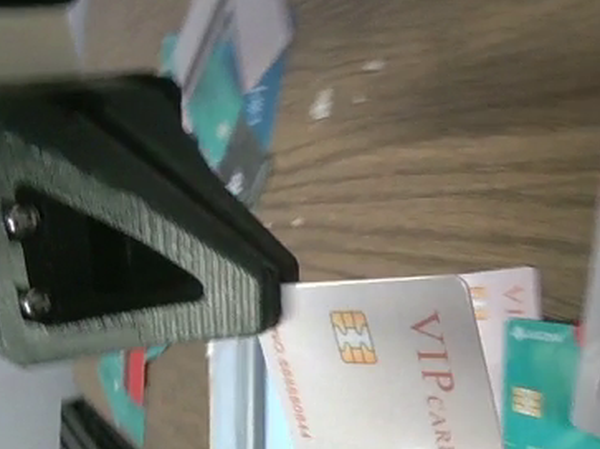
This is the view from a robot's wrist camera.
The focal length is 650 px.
Prompt: In this picture, how far from the camera is the point at [547, 418]? Report lengths in centimetres. Number only.
Response: 19

Prompt: What's the depth of the point at [463, 212] in this frame? Report lengths in centimetres. Number only.
Response: 23

Prompt: Let me know whether the point at [423, 261] is farther from the camera than 11 cm.
Response: Yes.

Prompt: Can you estimate how far the point at [242, 382] is from the point at [524, 111]? Report lengths in centimetres. Number only.
Response: 22

Prompt: How much further away from here is the point at [242, 382] than the point at [261, 339]? Report lengths in centimetres. Number only.
Response: 21

Prompt: Would you say the point at [524, 111] sits under 50 cm away from the camera?
Response: Yes.

